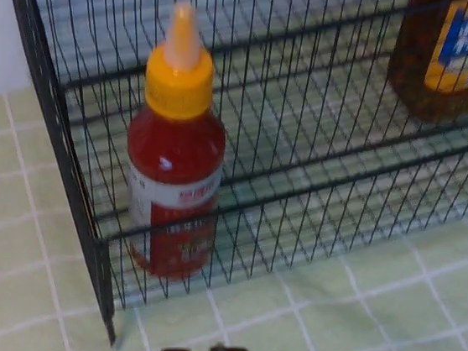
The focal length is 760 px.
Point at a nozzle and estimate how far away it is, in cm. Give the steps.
Pixel: (183, 47)
Endpoints: (181, 72), (186, 2)
Apparent size = √((186 − 181)² + (72 − 2)²) = 70 px
True size ≈ 3.1 cm
Depth = focal length × true size ÷ apparent size = 760 × 3.1 ÷ 70 = 33.7 cm
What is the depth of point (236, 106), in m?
0.590
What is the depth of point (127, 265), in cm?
50.6
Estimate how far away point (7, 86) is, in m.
0.581
